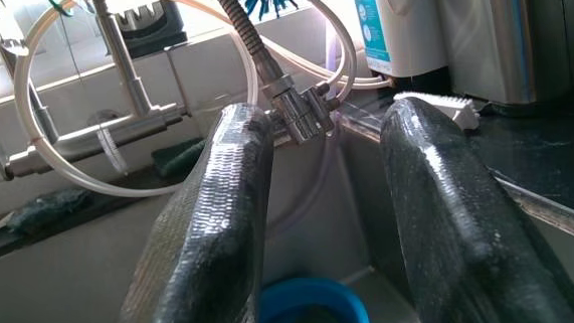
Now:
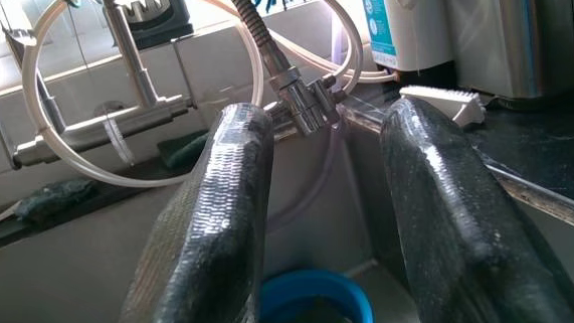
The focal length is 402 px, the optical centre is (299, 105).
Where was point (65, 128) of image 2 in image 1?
[58, 138]
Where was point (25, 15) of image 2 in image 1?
[17, 25]
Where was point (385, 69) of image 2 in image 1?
[379, 76]
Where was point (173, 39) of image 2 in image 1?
[166, 47]
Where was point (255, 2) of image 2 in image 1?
[248, 10]
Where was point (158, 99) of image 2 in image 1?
[152, 107]
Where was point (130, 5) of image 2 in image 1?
[123, 14]
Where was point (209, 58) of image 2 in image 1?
[203, 66]
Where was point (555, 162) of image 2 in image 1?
[549, 168]
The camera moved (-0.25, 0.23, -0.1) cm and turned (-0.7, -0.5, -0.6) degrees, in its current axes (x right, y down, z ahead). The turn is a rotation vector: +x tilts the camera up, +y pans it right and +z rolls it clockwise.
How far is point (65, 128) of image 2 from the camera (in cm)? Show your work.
Match in image 1: (58, 138)
Lens distortion: small
Without the rotation = (58, 138) rotated by (0.7, 0.5, 0.6) degrees = (63, 130)
Disparity in x = 63 - 65 = -2 px, too small to triangulate
Depth ≈ 40.8 cm
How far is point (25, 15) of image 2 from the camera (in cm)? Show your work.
Match in image 1: (17, 25)
Lens distortion: small
Without the rotation = (17, 25) rotated by (0.7, 0.5, 0.6) degrees = (22, 17)
Disparity in x = 22 - 25 = -3 px, too small to triangulate
Depth ≈ 39.7 cm
